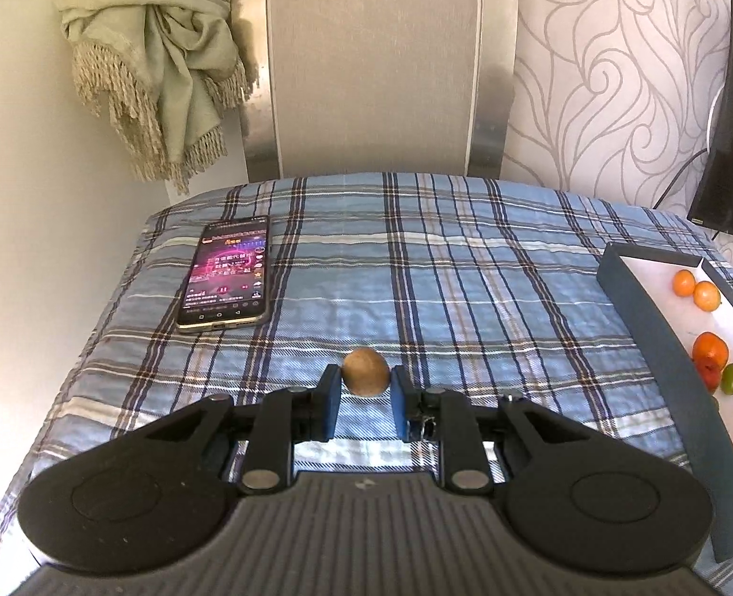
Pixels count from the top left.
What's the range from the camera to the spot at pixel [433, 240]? The depth is 35 cm.
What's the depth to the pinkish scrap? I can't spot any pinkish scrap.
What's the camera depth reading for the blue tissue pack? I'd need a view that shows the blue tissue pack, and this one doesn't.
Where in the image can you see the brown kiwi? [366, 372]
